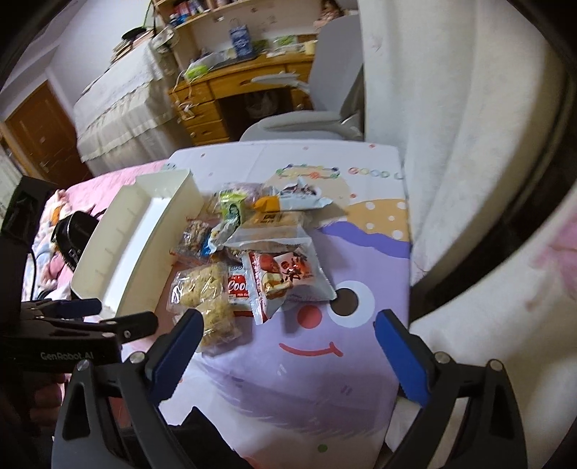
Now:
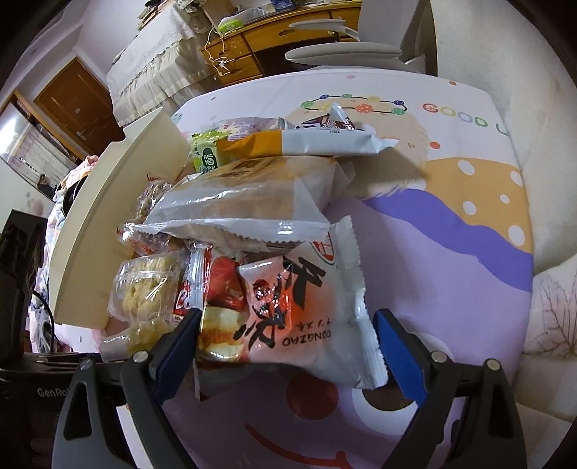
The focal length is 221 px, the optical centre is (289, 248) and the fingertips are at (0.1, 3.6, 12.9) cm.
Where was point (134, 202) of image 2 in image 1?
[180, 234]
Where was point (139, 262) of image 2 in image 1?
[194, 270]
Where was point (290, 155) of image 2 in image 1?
[285, 211]
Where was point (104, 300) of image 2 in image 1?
[152, 304]
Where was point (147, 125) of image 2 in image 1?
[182, 182]
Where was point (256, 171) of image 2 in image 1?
[278, 220]
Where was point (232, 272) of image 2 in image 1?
[272, 259]
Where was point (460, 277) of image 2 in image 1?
[365, 256]
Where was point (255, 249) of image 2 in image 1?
[278, 250]
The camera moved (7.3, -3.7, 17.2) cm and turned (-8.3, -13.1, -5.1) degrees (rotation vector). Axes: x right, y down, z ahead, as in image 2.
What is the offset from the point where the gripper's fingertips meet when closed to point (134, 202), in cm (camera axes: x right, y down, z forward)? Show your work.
Match in image 1: (180, 234)
Lens distortion: too large to triangulate
Depth ≈ 21.6 cm
Right of the camera ≈ -18.8 cm
Down from the camera ≈ -5.5 cm
From the fingertips = (right, down, depth) − fingertips = (-18.8, -5.5, 21.6) − (0.1, 3.6, 12.9) = (-18.9, -9.1, 8.7) cm
Between the fingers? no
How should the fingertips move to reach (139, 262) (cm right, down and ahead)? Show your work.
Match in image 1: (194, 270)
Lens distortion: too large to triangulate
Depth ≈ 17.7 cm
Right of the camera ≈ -14.5 cm
Down from the camera ≈ 1.3 cm
From the fingertips = (right, down, depth) − fingertips = (-14.5, 1.3, 17.7) − (0.1, 3.6, 12.9) = (-14.6, -2.3, 4.8) cm
Between the fingers? no
